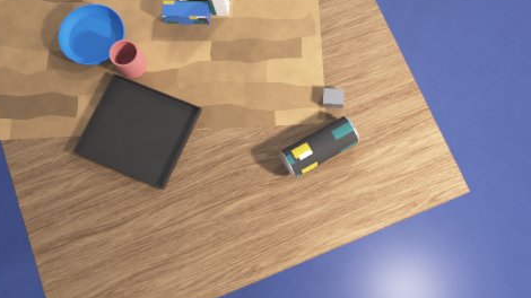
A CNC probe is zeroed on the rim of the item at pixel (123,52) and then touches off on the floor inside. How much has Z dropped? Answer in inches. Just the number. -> 2.1
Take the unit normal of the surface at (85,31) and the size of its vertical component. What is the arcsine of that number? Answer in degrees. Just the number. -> 90
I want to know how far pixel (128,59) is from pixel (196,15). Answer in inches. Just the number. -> 5.9
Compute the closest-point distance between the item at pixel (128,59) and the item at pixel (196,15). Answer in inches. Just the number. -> 3.0
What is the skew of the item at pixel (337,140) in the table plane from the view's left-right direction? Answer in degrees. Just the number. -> 29
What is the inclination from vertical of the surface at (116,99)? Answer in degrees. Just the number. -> 90
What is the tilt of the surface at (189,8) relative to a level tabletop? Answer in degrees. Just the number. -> 0
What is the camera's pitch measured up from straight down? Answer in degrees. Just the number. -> 15
